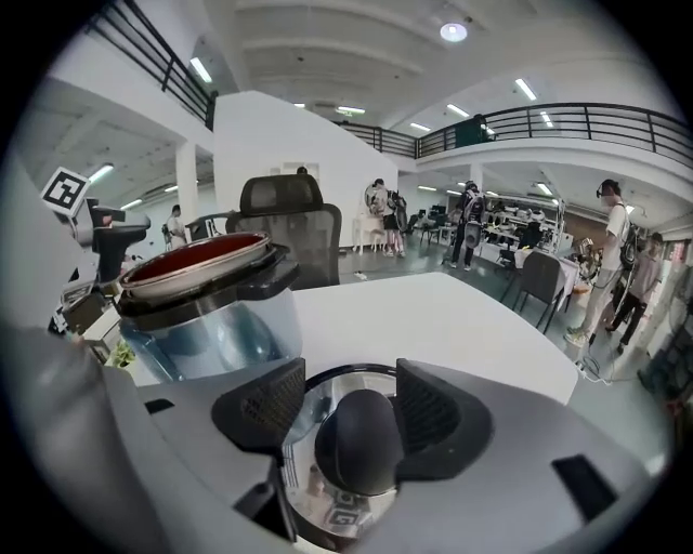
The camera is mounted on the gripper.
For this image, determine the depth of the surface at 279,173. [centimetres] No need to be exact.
Around 284 centimetres.
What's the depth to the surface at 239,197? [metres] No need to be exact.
Approximately 2.79 metres.
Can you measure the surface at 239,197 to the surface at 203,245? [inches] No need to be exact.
144 inches or so.
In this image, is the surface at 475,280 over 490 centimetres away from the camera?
no
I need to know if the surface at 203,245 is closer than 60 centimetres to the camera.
yes
